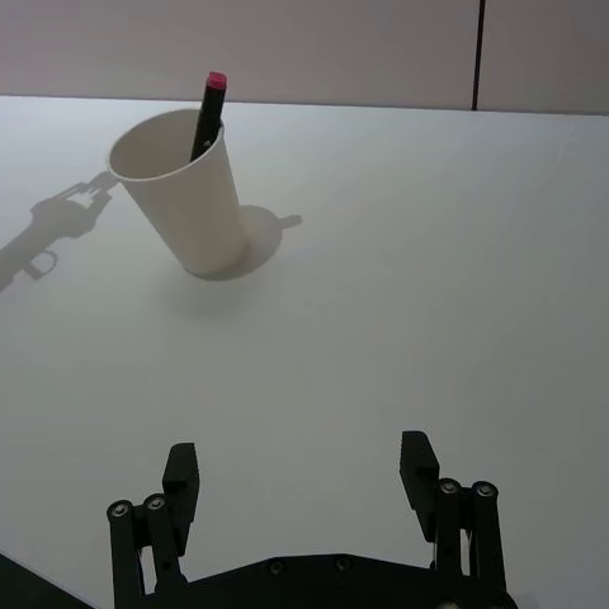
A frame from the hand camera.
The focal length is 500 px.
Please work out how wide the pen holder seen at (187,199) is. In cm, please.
7.4
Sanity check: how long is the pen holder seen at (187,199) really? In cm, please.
13.0
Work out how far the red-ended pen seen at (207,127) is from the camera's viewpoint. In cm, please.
35.7
